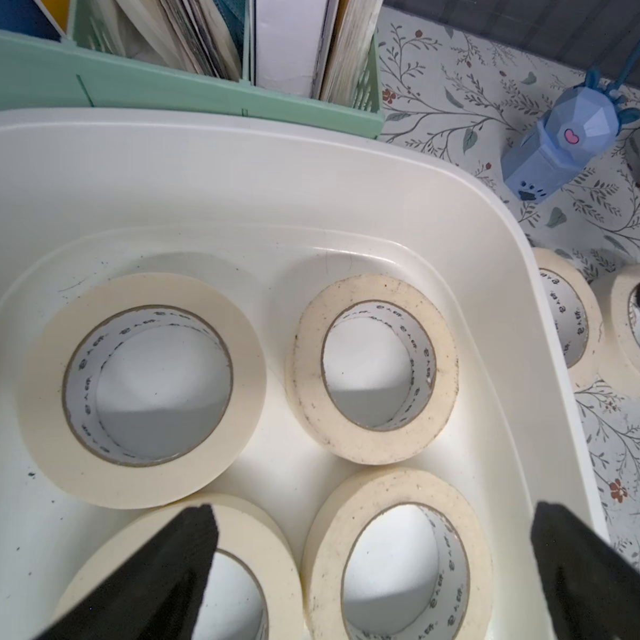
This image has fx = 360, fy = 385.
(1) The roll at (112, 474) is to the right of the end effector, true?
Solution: nope
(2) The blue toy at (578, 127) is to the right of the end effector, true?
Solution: yep
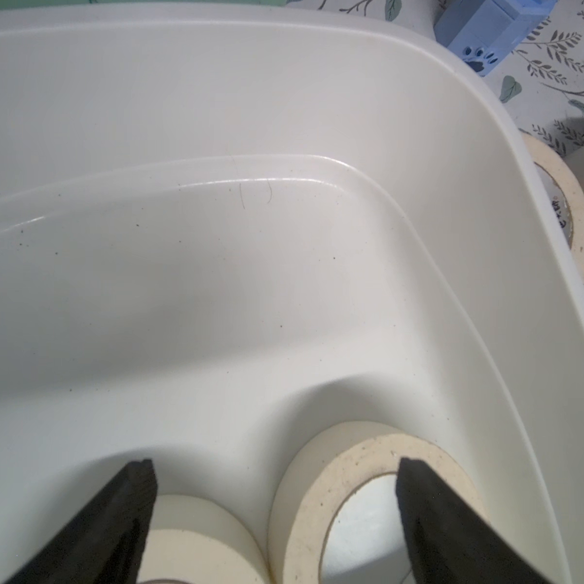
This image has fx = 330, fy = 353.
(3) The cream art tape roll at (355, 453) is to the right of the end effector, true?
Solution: yep
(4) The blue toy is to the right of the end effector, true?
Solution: yep
